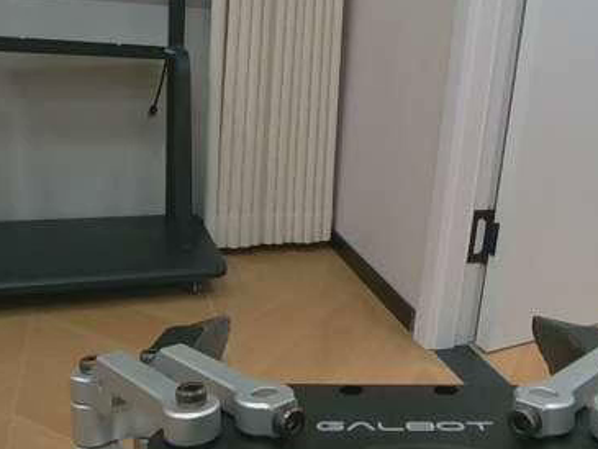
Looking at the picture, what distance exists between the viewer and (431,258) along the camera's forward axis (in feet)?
4.571

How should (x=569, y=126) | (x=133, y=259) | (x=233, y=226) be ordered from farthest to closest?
(x=233, y=226)
(x=133, y=259)
(x=569, y=126)

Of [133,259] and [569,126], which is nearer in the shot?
[569,126]

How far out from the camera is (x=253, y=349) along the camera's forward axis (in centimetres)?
143.9

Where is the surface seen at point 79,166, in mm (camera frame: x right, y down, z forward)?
(-614, -166, 1847)

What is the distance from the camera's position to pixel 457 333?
1.448 metres

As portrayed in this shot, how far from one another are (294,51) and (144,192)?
0.604 m

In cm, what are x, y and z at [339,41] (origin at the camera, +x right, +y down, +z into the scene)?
(11.5, -51.5, 177.3)

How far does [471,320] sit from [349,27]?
87.7 cm

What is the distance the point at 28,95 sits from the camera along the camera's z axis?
174.8cm

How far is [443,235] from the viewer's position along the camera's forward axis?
135.5cm

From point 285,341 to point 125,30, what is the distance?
0.947m

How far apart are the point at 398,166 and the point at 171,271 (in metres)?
0.603

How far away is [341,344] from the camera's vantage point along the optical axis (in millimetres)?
1487

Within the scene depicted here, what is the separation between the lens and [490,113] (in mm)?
1284

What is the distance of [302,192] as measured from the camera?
1891 millimetres

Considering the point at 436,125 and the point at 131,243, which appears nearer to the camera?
the point at 436,125

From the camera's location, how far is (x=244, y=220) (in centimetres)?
186.6

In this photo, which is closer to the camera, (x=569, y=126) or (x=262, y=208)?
(x=569, y=126)

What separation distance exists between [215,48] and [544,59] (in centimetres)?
86.0

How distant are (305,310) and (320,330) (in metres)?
0.095

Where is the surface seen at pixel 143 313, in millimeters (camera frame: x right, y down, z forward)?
(-359, 205, 1540)

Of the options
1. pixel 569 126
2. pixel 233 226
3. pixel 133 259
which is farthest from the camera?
pixel 233 226
